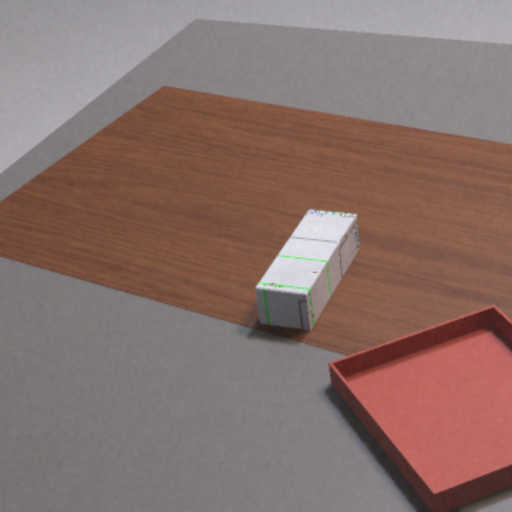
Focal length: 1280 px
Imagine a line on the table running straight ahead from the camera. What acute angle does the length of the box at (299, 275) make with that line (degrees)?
approx. 27°
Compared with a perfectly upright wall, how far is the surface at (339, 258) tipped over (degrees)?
approx. 1°
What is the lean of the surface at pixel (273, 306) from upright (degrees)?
approx. 0°
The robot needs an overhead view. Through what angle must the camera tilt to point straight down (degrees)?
approx. 58°
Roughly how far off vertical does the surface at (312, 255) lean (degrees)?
approx. 90°
